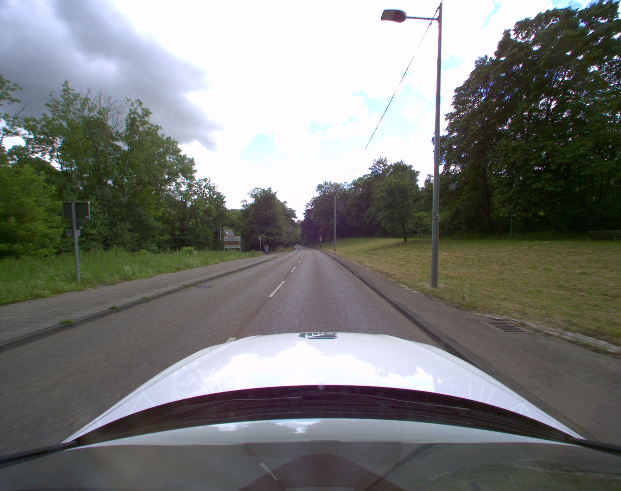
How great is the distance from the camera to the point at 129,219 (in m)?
29.5

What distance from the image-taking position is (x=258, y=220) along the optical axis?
45980 mm

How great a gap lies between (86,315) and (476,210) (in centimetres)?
3364

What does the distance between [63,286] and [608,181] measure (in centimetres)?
3336

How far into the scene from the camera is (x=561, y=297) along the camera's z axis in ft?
16.9

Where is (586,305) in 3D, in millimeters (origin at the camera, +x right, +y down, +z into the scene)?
(5291, 1179, 4532)

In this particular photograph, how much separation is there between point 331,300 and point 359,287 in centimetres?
206

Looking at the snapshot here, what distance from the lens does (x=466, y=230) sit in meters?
28.6

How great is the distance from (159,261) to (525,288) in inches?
609

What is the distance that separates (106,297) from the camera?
257 inches

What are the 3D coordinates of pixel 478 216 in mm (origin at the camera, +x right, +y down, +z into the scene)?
(20827, -3431, 29657)

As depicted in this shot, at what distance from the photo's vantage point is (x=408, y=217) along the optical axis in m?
28.9

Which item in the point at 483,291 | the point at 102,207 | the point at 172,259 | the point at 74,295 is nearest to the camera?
the point at 483,291

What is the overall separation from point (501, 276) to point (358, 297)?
493cm

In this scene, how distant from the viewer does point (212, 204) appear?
59997 millimetres

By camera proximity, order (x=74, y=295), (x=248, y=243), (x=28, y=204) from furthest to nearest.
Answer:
(x=248, y=243) > (x=28, y=204) > (x=74, y=295)

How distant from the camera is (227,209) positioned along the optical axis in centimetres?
6157

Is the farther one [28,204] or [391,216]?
[391,216]

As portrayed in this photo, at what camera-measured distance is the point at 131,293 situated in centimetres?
695

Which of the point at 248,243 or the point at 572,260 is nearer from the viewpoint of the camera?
the point at 572,260

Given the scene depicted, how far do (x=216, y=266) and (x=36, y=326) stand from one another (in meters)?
11.3

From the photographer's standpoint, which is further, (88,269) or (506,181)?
(506,181)

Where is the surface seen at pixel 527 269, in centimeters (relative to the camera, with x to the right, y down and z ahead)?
(754, 87, 825)
